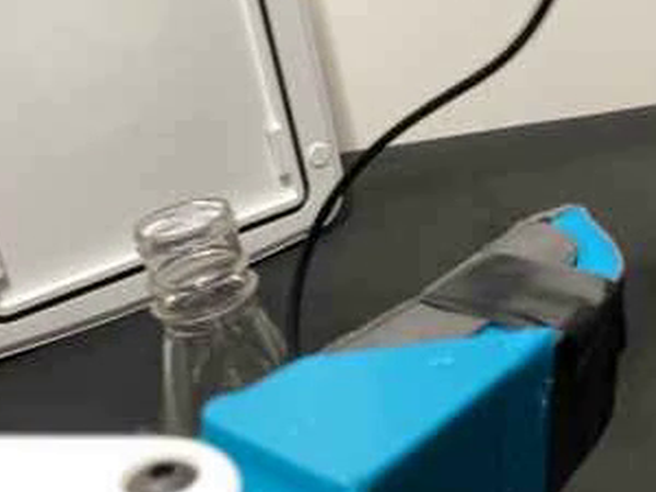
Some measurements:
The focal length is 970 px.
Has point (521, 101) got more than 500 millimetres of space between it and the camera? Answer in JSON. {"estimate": true}
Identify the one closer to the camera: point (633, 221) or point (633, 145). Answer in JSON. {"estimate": "point (633, 221)"}
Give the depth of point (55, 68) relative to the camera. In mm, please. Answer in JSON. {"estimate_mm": 575}
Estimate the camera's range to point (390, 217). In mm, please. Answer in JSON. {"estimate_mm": 662}
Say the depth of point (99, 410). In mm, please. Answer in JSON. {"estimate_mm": 525}
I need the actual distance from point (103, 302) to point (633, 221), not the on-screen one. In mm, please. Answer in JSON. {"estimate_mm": 321}
